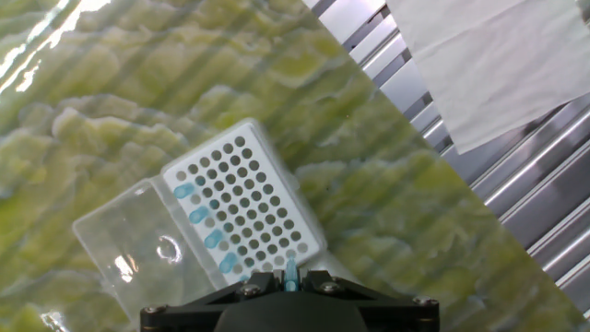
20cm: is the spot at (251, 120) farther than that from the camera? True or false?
true
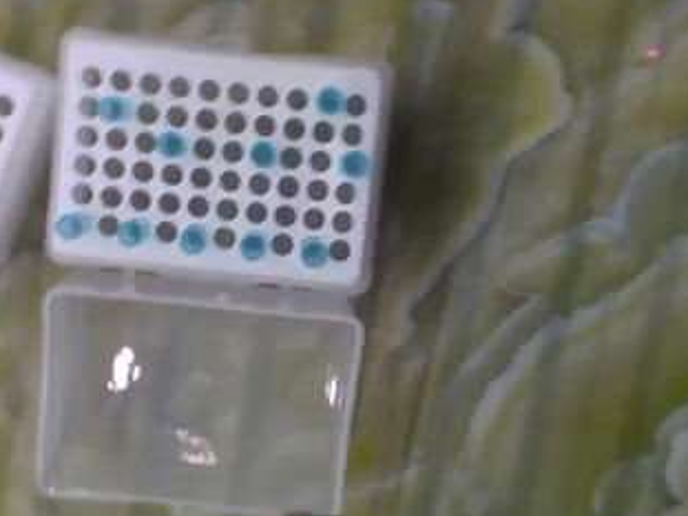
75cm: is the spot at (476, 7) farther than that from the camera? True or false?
false
